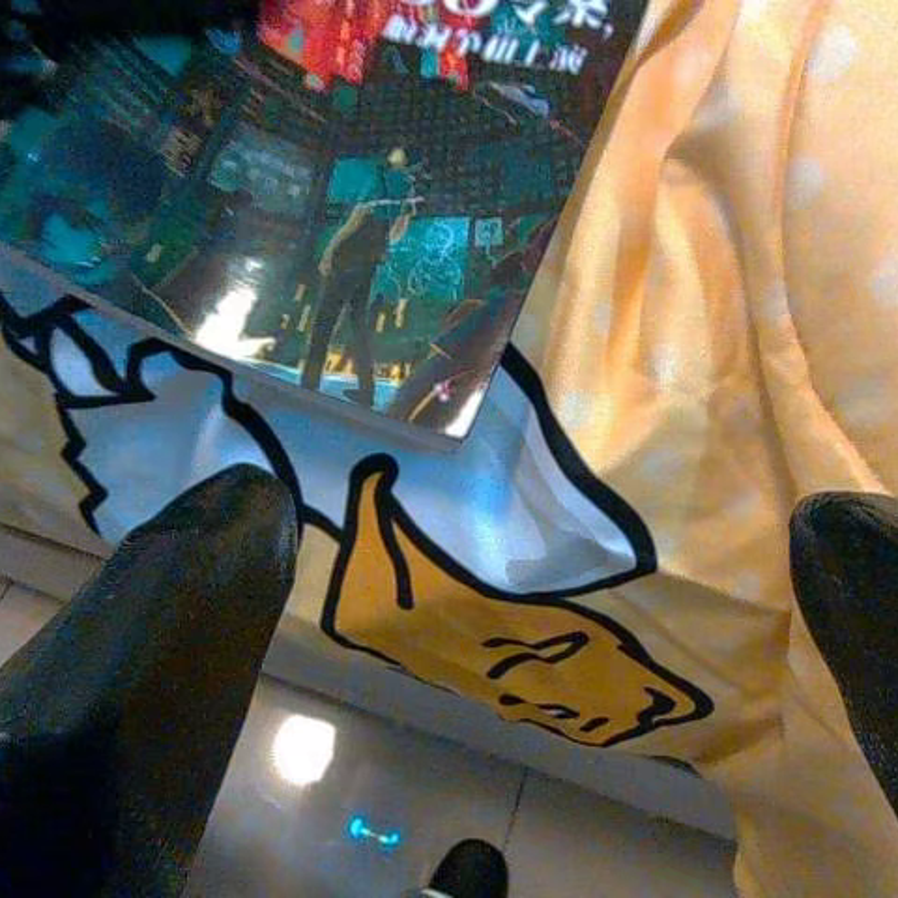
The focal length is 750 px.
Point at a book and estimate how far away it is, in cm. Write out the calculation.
Pixel: (317, 197)
Opposite edges: (95, 41), (551, 231)
Apparent size = sqrt((551 - 95)**2 + (231 - 41)**2) = 494 px
True size ~ 14.0 cm
Depth = focal length * true size / apparent size = 750 * 14.0 / 494 = 21.3 cm
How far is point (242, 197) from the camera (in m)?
0.21
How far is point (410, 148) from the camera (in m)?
0.21
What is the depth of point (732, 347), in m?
0.19
